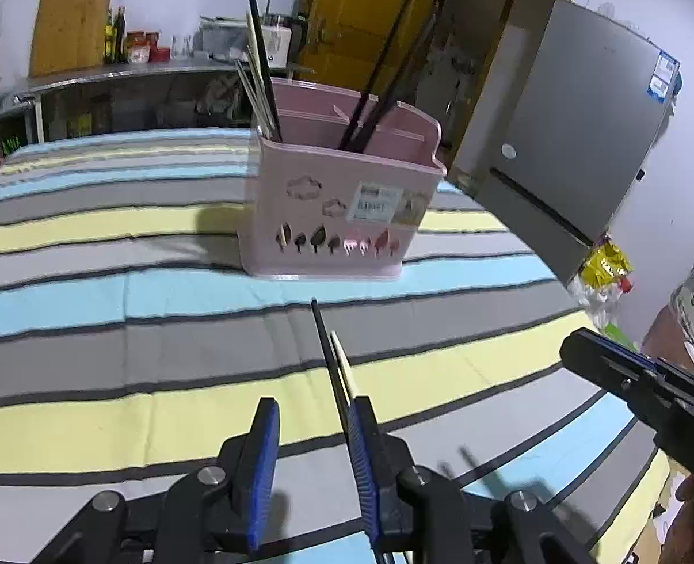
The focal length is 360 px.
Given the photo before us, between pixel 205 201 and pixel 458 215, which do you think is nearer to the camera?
pixel 205 201

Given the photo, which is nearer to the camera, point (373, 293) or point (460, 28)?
point (373, 293)

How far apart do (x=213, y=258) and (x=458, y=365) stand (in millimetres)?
213

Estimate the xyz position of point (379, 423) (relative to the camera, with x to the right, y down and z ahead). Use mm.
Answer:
(21, 86, 205)

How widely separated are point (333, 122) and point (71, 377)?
0.830 feet

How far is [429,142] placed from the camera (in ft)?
0.93

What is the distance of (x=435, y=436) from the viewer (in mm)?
208

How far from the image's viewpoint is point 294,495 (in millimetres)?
156

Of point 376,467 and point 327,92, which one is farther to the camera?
point 327,92

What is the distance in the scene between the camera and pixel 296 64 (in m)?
1.35

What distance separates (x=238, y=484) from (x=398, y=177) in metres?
0.23

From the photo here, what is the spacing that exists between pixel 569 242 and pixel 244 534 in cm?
129.4

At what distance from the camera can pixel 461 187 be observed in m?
2.73

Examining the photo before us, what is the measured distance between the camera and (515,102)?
243.7cm

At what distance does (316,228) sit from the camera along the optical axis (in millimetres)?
265

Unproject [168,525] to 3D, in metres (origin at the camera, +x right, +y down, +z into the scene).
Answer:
(-0.036, 0.049, 0.053)

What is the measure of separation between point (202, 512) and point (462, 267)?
13.80 inches

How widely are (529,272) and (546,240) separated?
0.88 metres

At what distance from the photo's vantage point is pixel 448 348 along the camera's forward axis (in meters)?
0.27

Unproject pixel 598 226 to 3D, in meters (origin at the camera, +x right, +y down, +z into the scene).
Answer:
(0.855, -0.208, 0.973)

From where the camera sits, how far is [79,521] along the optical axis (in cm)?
4.6

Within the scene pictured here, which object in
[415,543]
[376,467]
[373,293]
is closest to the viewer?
[415,543]

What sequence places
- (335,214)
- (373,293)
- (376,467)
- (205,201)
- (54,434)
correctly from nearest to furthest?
(376,467)
(54,434)
(335,214)
(373,293)
(205,201)
